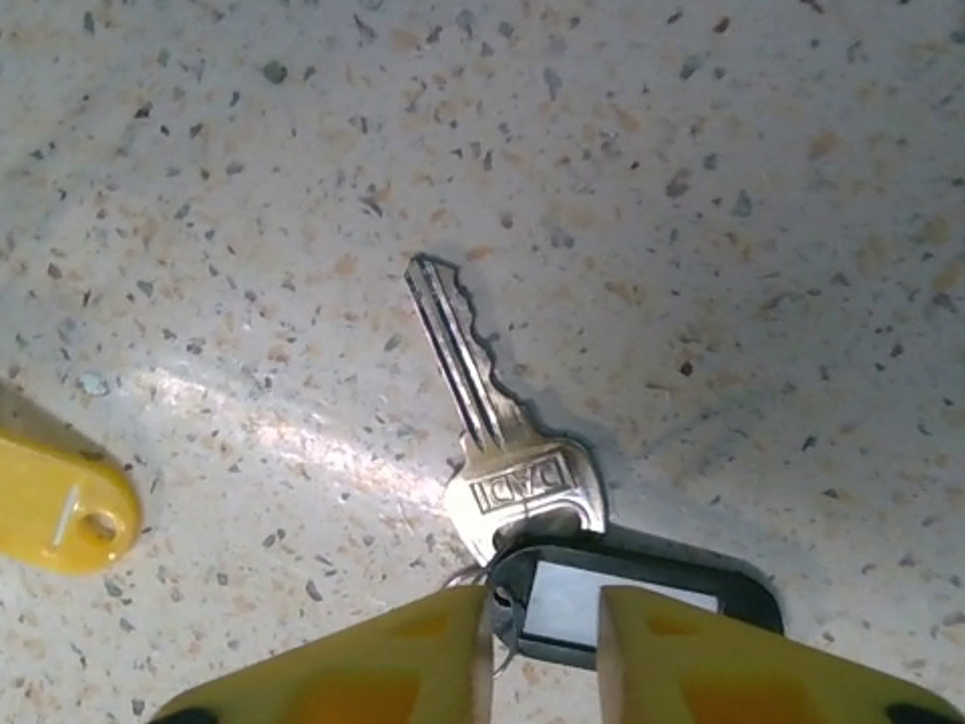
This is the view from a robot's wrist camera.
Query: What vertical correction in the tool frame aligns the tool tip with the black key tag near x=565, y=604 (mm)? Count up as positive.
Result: -25
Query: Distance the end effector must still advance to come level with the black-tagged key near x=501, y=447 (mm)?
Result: 37
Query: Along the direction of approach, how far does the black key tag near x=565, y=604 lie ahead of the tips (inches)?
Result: 1.1
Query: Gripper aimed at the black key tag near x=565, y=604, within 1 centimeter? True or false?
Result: false
